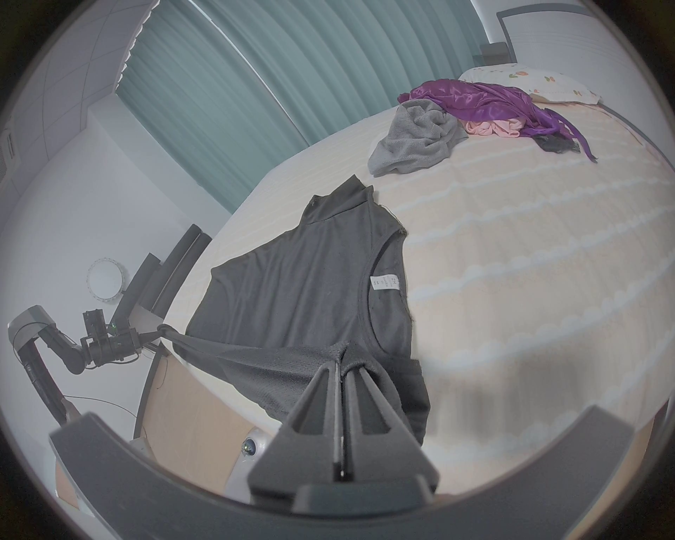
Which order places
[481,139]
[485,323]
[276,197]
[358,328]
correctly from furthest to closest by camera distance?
[276,197] → [481,139] → [358,328] → [485,323]

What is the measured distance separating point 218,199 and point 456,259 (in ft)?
9.619

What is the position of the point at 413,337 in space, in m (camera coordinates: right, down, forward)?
(0.075, 0.066, 0.164)

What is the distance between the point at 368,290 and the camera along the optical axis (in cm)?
21.2

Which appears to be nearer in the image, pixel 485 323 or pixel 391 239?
pixel 485 323

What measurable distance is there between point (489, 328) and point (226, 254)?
2.443 ft

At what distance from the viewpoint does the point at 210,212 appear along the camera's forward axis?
2.184m

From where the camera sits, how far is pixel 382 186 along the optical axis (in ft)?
1.110

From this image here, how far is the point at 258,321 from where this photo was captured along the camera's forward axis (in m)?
0.288

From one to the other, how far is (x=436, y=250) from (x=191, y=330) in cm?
60.6

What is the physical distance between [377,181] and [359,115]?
133.4 centimetres

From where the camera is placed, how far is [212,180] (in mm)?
1959

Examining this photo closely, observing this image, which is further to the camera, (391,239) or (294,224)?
(294,224)

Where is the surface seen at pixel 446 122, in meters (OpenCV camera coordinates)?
(0.228, -0.308, 0.278)

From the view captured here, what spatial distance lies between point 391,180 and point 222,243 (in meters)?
0.764

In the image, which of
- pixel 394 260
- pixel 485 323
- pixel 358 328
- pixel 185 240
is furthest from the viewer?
pixel 185 240

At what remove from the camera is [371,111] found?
113.7 centimetres

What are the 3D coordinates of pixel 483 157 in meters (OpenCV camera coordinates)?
(0.272, -0.208, 0.246)

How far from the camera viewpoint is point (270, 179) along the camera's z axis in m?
1.093

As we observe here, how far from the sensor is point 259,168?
69.64 inches

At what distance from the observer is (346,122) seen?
49.05 inches

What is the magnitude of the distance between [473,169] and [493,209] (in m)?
0.112
